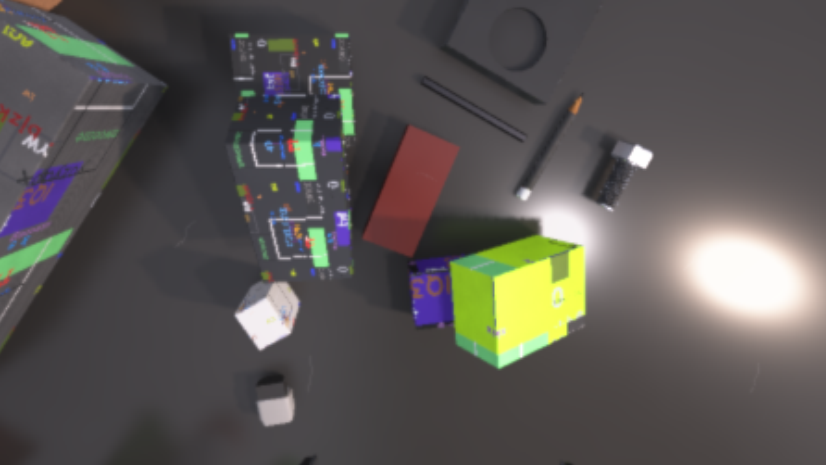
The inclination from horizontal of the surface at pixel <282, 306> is 89°.
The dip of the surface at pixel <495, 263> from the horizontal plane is 90°.
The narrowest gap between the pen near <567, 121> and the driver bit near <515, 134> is 1.6 cm.
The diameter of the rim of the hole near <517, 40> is 3.9 cm.
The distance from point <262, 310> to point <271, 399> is 9.4 cm.
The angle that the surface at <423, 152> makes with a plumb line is 90°.
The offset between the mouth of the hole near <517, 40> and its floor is 0.5 cm.
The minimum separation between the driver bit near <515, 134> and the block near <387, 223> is 2.4 cm.
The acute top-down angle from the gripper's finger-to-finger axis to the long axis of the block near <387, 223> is 67°.
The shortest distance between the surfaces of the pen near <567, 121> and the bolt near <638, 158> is 3.5 cm.
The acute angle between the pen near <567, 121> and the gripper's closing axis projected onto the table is 61°.
